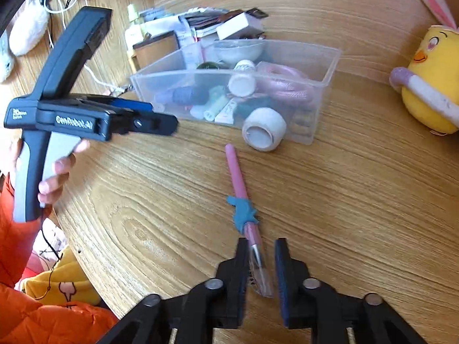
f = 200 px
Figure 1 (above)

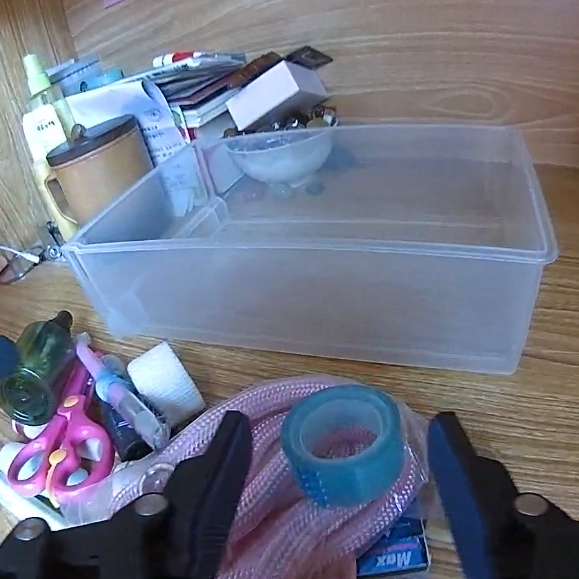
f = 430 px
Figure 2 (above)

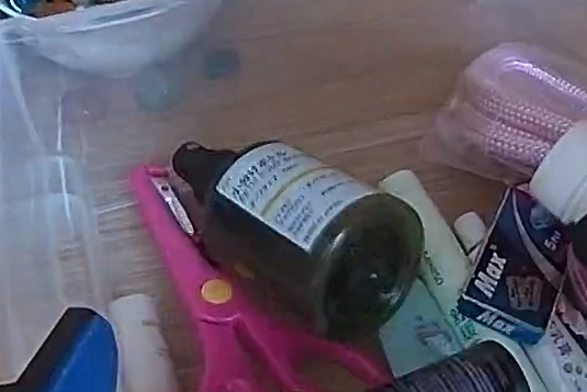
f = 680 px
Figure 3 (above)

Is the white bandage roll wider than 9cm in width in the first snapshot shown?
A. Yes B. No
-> B.
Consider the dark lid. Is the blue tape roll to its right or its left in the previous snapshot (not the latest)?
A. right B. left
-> A.
